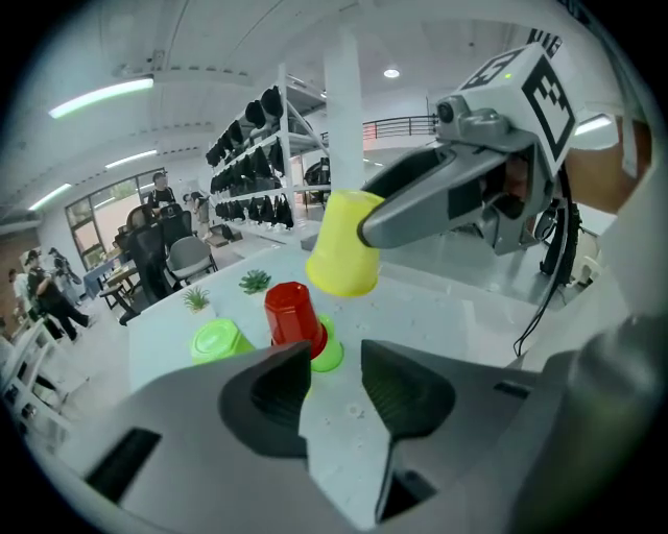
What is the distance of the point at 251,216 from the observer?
4.623 ft

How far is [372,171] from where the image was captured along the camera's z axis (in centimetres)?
532.8

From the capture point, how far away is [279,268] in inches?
20.85

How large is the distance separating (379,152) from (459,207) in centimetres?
650.5

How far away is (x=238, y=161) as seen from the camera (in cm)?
129.0

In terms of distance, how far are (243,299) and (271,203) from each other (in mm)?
1122

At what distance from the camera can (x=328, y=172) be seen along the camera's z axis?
4.430 feet

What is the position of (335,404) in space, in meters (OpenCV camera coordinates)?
(0.001, 0.193, 0.176)

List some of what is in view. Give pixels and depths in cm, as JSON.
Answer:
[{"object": "upturned red cup", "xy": [293, 316], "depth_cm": 14.2}, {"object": "light green cup", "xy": [220, 341], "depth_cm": 10.2}]

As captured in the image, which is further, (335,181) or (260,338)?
(335,181)

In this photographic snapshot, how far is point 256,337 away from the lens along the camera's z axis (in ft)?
0.92

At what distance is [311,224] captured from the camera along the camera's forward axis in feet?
5.69

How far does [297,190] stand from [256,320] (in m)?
1.10

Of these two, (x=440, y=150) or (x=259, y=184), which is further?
(x=259, y=184)

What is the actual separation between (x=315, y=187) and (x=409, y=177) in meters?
1.34

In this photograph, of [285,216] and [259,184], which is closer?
[285,216]

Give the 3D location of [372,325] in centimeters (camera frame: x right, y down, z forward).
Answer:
(7.4, 12.2, 29.9)

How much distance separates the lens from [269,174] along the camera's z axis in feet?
3.80
